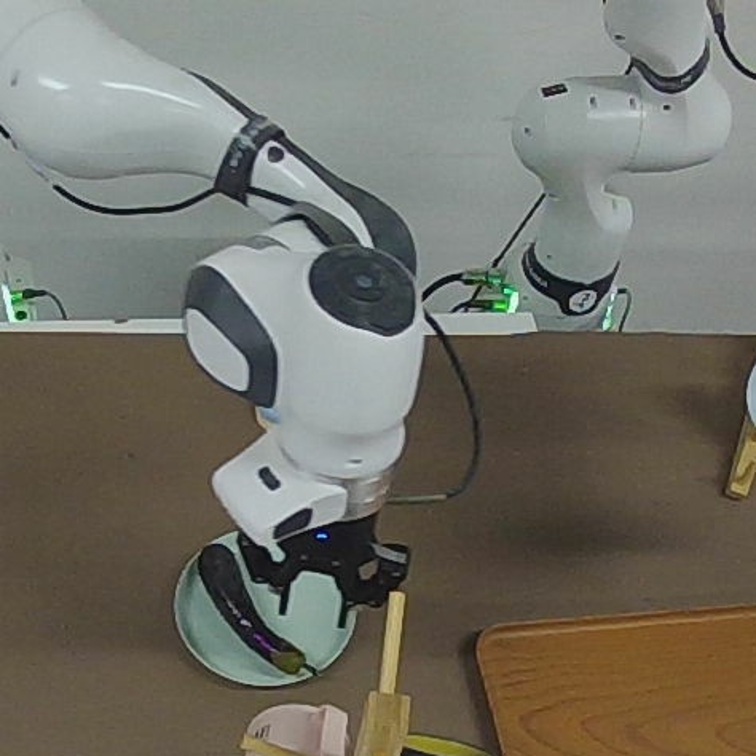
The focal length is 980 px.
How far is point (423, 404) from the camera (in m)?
1.182
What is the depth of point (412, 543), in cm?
106.4
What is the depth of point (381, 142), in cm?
173.2
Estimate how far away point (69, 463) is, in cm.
112.0
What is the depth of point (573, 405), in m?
1.176
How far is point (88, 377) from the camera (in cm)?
120.4
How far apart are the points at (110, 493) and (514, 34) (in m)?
1.059
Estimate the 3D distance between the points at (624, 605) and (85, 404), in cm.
64.8
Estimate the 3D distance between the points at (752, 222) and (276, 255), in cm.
163.4
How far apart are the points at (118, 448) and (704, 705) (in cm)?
67.5
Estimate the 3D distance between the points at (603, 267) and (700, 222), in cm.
79.7
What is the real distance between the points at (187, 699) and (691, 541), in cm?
57.3
